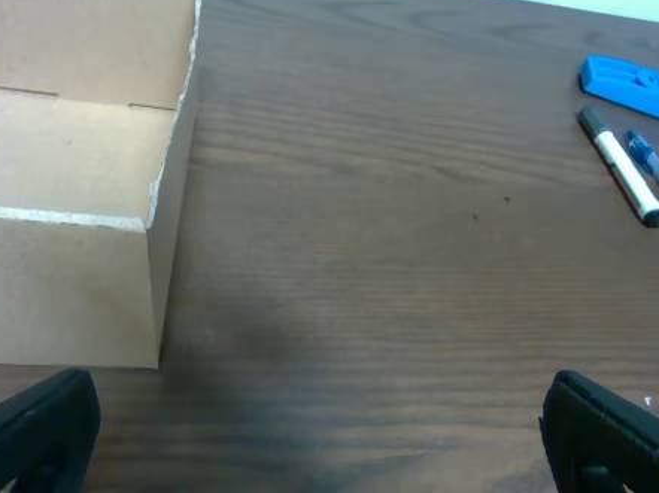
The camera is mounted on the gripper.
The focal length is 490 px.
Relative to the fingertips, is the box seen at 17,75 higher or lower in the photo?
The box seen at 17,75 is higher in the photo.
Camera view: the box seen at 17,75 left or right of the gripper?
Should be left.
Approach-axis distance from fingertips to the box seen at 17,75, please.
24 centimetres or so.
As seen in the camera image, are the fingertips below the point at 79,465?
No.
